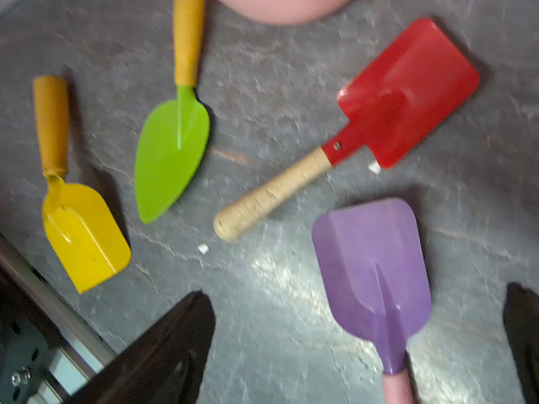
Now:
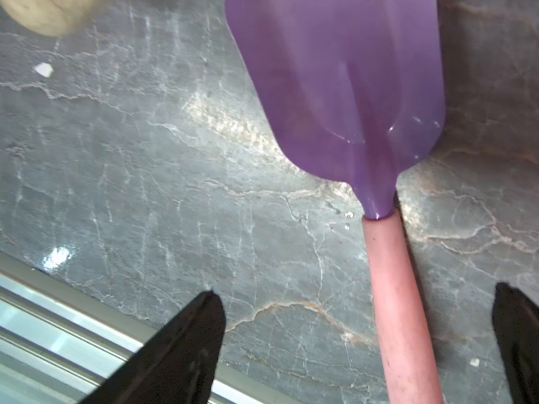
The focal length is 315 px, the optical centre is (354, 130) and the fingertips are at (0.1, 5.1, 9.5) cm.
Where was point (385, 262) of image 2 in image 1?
out of view
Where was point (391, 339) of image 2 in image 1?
out of view
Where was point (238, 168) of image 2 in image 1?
[303, 324]
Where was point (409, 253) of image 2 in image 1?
out of view
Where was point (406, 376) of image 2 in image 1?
out of view
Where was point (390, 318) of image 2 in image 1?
out of view
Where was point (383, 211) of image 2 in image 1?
[395, 367]
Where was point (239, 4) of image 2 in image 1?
[319, 228]
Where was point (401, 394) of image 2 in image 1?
out of view
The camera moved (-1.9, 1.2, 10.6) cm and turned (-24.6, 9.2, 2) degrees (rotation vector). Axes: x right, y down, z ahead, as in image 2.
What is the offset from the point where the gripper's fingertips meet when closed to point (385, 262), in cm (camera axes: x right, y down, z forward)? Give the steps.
In image 1: out of view, so can't triangulate
Depth ~ 13.6 cm
Right of the camera ~ 1.3 cm
Down from the camera ~ 5.3 cm
Offset = (right, down, depth) - fingertips = (1.3, 5.3, 13.6) - (0.1, 5.1, 9.5) = (1.2, 0.2, 4.1) cm
Would closing now pinch that exact spot? no
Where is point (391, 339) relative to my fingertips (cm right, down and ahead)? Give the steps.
In image 1: out of view, so can't triangulate
Depth ~ 14.0 cm
Right of the camera ~ 1.7 cm
Down from the camera ~ 8.7 cm
Offset = (right, down, depth) - fingertips = (1.7, 8.7, 14.0) - (0.1, 5.1, 9.5) = (1.6, 3.6, 4.5) cm
Would closing now pinch that exact spot? no
